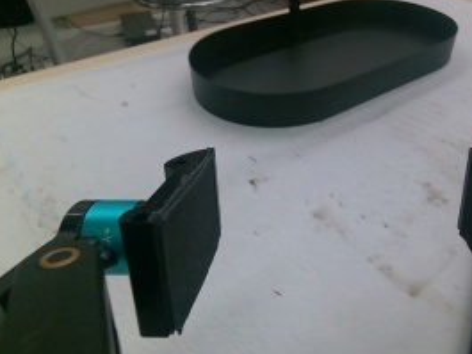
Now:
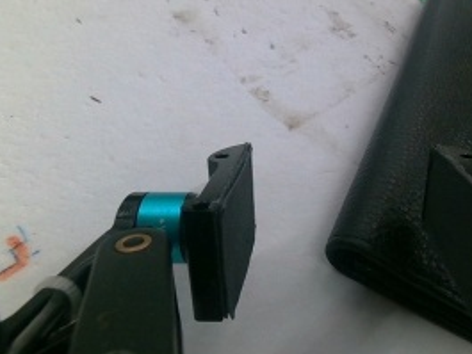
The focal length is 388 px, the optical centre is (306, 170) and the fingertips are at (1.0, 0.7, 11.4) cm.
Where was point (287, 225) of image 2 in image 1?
out of view
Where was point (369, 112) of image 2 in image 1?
out of view
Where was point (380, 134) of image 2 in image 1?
out of view
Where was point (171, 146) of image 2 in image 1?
[331, 324]
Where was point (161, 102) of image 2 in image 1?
[318, 288]
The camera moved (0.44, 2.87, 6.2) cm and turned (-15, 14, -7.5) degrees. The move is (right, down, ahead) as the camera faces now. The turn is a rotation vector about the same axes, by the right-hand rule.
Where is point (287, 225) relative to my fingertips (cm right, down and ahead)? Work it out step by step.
In image 1: out of view, so can't triangulate
Depth ≈ 12.2 cm
Right of the camera = (x − centre x) × depth ÷ focal length = (287 − 306) × 12.2 ÷ 388 = -0.6 cm
Down from the camera = (y − centre y) × depth ÷ focal length = (225 − 170) × 12.2 ÷ 388 = 1.7 cm
From the fingertips = (right, down, depth) − fingertips = (-0.6, 1.7, 12.2) − (1.0, 0.7, 11.4) = (-1.6, 1.0, 0.8) cm
Between the fingers? maybe
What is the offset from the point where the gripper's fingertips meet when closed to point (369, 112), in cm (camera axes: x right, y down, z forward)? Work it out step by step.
In image 1: out of view, so can't triangulate
Depth ≈ 16.3 cm
Right of the camera = (x − centre x) × depth ÷ focal length = (369 − 306) × 16.3 ÷ 388 = 2.6 cm
Down from the camera = (y − centre y) × depth ÷ focal length = (112 − 170) × 16.3 ÷ 388 = -2.4 cm
From the fingertips = (right, down, depth) − fingertips = (2.6, -2.4, 16.3) − (1.0, 0.7, 11.4) = (1.6, -3.1, 4.9) cm
Between the fingers? no
